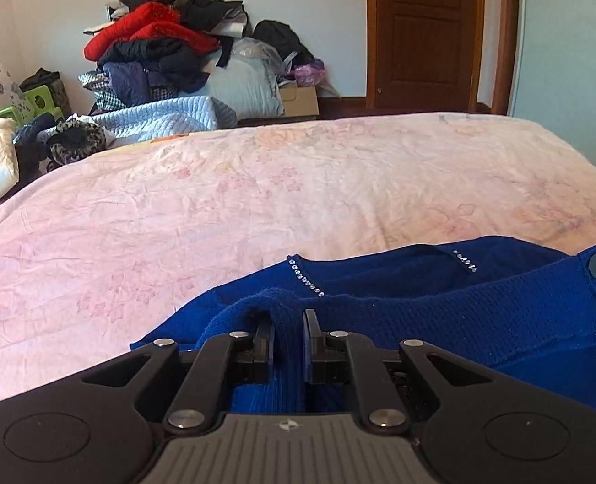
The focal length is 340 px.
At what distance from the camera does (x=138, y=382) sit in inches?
2.69

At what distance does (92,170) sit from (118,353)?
0.45 metres

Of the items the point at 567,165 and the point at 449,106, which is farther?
the point at 449,106

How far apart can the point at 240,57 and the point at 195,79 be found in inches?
11.10

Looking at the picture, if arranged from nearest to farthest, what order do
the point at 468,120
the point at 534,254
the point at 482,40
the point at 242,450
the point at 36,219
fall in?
the point at 242,450
the point at 534,254
the point at 36,219
the point at 468,120
the point at 482,40

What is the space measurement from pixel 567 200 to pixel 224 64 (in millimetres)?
1744

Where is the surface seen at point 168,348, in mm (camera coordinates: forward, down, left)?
(86, 30, 35)

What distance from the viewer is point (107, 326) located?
1.008ft

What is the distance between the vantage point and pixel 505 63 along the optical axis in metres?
1.12

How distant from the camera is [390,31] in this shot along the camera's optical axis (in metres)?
1.96

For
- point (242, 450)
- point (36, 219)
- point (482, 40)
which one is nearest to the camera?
point (242, 450)

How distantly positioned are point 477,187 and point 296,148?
0.31 m

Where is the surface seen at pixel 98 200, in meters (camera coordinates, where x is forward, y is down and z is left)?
(0.491, -0.067, 0.327)

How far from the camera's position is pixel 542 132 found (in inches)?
24.54

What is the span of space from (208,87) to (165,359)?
1853 mm

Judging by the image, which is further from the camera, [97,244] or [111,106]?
[111,106]

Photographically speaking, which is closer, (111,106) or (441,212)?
(441,212)

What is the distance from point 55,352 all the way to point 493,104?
1.69m

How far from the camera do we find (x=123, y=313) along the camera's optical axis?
1.053ft

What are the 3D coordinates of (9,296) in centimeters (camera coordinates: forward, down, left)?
(33.0, 7.5, 38.1)

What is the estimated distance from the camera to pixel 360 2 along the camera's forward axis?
73.57 inches

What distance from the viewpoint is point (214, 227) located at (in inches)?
16.74

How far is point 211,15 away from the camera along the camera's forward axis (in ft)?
4.99
